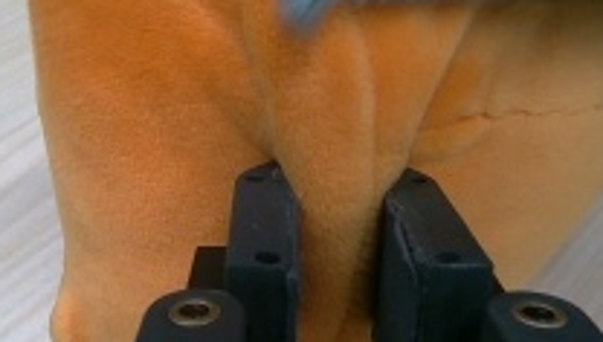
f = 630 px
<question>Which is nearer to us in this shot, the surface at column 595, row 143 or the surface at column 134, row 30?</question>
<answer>the surface at column 134, row 30</answer>
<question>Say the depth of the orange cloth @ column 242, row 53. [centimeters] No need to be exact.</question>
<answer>9 centimetres</answer>
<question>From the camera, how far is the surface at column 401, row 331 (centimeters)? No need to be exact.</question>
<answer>8 centimetres</answer>
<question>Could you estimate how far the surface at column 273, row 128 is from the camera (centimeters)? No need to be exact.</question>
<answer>10 centimetres</answer>
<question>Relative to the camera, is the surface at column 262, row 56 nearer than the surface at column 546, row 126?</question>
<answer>yes</answer>
